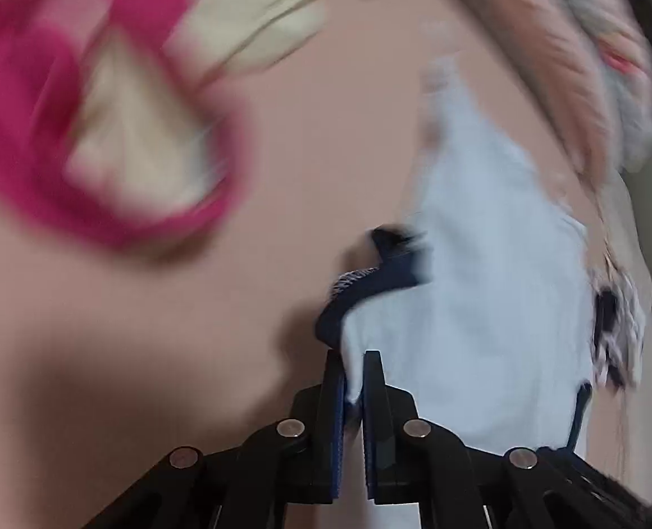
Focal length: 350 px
Judge whether the surface at [559, 124] lies more than 30 cm away from the camera. (Y/N)
Y.
Tell me how far into the scene the surface at [224, 354] sits, measured from the camera. Give it in centimeters. Number only.
12.5
How much more depth does the surface at [315, 54] have than the surface at [295, 465]? Give it in centimeters. Number only.
13.4
am i right that the surface at [615, 239] is further from camera than the surface at [222, 39]
(Y/N)
Y.
What's the distance to the surface at [430, 451] from the camera position? Give it in centimeters. Number only.
6.7
